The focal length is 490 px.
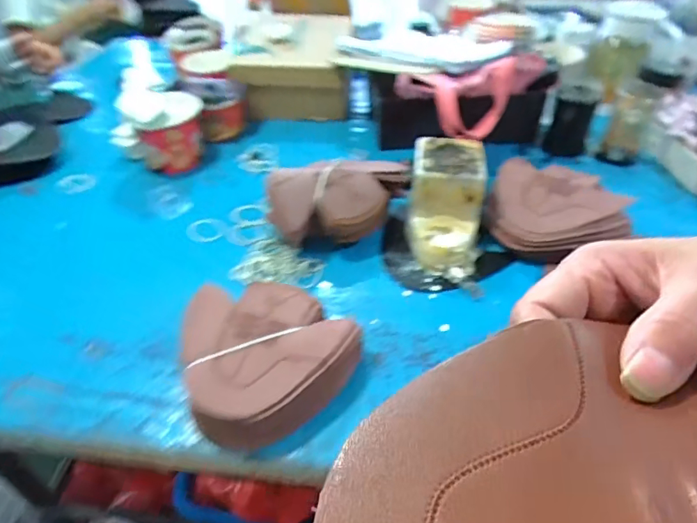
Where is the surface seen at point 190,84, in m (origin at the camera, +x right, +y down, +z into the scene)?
(-0.365, -0.407, 1.123)

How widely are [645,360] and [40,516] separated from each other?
1287 mm

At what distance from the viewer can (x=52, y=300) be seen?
68.7 centimetres

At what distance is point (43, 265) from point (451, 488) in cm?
78.4

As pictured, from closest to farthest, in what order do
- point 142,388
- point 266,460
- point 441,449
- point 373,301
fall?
point 441,449
point 266,460
point 142,388
point 373,301

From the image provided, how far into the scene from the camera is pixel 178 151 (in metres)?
0.895

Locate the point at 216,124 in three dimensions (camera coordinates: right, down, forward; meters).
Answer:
(-0.268, -0.279, 0.992)

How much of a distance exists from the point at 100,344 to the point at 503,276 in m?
0.550

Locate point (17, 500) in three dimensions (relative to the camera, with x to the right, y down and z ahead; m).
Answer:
(-0.689, 0.499, 1.015)

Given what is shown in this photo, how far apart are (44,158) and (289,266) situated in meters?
0.639

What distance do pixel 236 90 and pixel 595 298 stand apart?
3.105 feet

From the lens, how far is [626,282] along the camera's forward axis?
0.192 metres

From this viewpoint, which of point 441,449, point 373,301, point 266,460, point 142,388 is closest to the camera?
point 441,449

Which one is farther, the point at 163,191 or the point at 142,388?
the point at 163,191

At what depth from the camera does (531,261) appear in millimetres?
717

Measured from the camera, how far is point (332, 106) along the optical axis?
3.572 feet

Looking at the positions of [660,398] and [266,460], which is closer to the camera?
[660,398]

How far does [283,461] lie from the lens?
0.519m

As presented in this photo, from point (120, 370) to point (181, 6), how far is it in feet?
5.076

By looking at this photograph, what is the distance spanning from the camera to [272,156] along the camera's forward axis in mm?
948

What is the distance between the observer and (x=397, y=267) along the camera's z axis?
2.353 ft

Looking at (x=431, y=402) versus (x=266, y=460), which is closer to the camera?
(x=431, y=402)

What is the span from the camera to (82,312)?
0.667 meters
